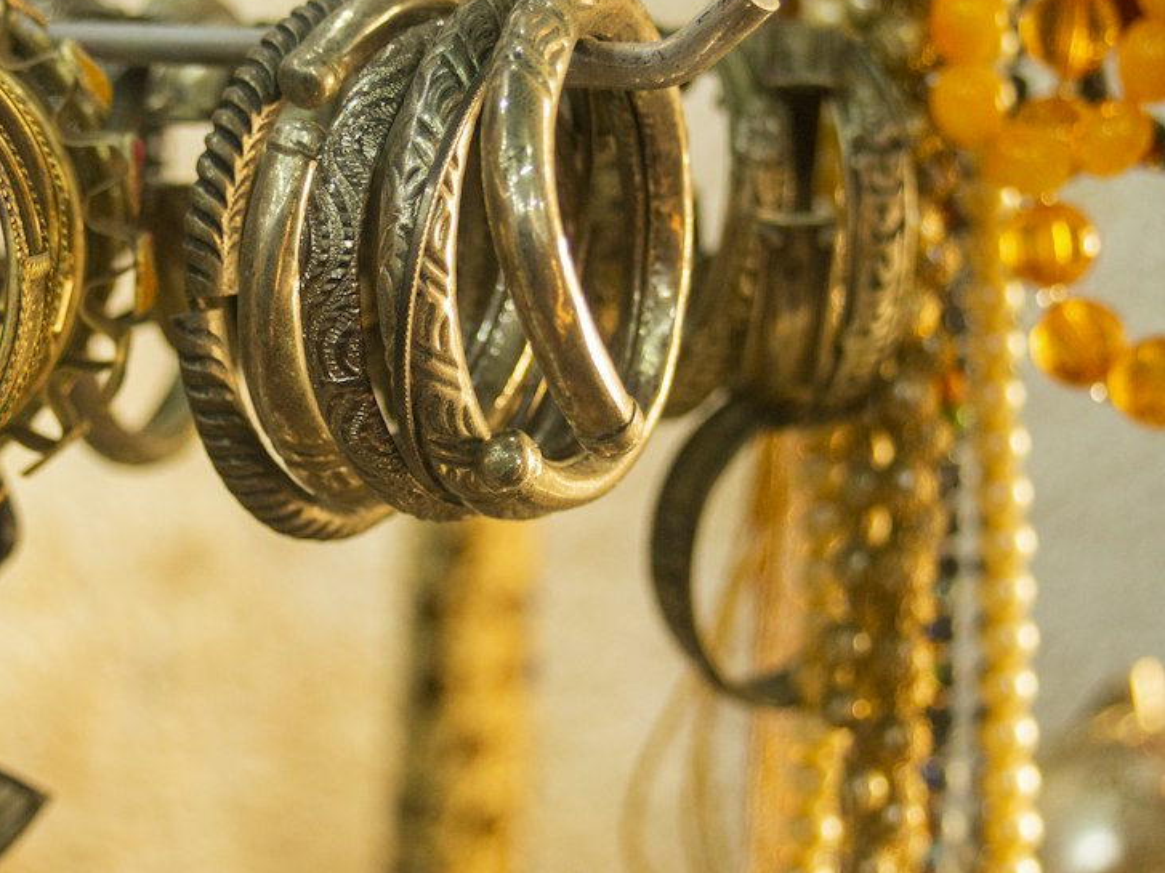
[INFO] line length the brass bangle at <225, 285> to the gold bangle stack at <435, 257>: 3.3 centimetres.
[INFO] the gold bangle stack at <435, 257> depth from viewpoint: 38.7 centimetres.
